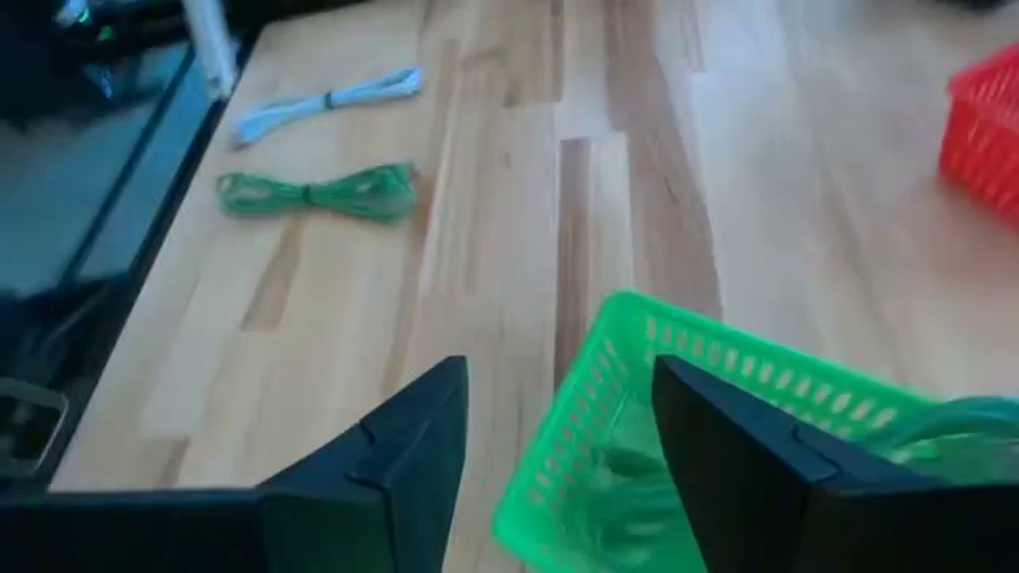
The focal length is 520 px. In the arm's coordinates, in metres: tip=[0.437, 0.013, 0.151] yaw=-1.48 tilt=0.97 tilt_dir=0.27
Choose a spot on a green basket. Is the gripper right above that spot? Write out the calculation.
Green basket: pixel (599, 416)
Where the gripper would land: (621, 497)
Error right in the image ≈ -0.007 m
Error up in the image ≈ 0.037 m
Image right, in the arm's axes = (cos(yaw), sin(yaw)) = (cos(-1.48), sin(-1.48)) = (0.091, -0.996)
Image up, in the arm's axes = (-sin(yaw), cos(yaw)) = (0.996, 0.091)
Move = error right * image right + error up * image up = -0.007 * (0.091, -0.996) + 0.037 * (0.996, 0.091) = (0.036, 0.010) m
Target = tip + move = (0.437, 0.013) + (0.036, 0.010) = (0.473, 0.023) m
Distance to move = sqrt(0.036^2 + 0.010^2) = 0.037 m
Lined up (within 0.02 m)? 0.037 >= 0.02, so no
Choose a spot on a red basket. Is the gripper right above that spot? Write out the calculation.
Red basket: pixel (981, 132)
Where the gripper would land: (621, 497)
Error right in the image ≈ 0.182 m
Error up in the image ≈ 0.145 m
Image right, in the arm's axes = (cos(yaw), sin(yaw)) = (cos(-1.48), sin(-1.48)) = (0.091, -0.996)
Image up, in the arm's axes = (-sin(yaw), cos(yaw)) = (0.996, 0.091)
Move = error right * image right + error up * image up = 0.182 * (0.091, -0.996) + 0.145 * (0.996, 0.091) = (0.161, -0.168) m
Target = tip + move = (0.437, 0.013) + (0.161, -0.168) = (0.598, -0.155) m
Distance to move = sqrt(0.161^2 + (-0.168)^2) = 0.233 m
Lined up (within 0.02 m)? 0.233 >= 0.02, so no
